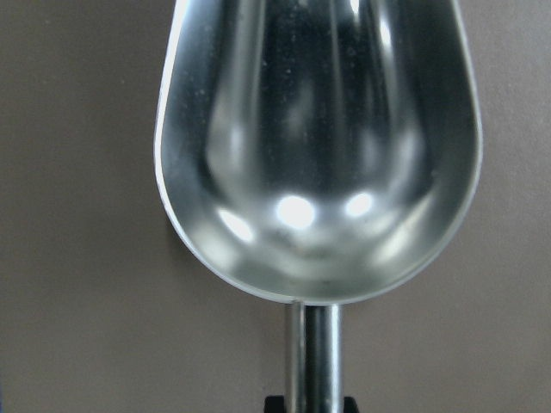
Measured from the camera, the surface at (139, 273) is 17.1 centimeters away.
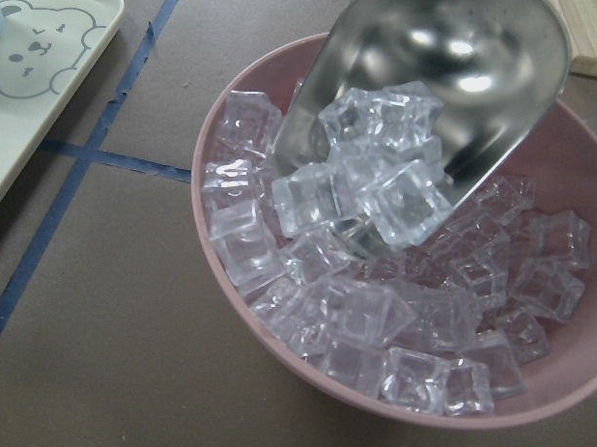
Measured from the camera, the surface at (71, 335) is 23.9 centimeters away.
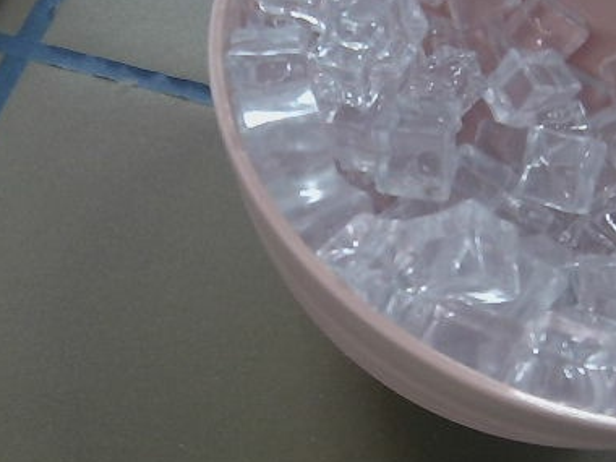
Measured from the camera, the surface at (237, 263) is 27.1 centimeters away.
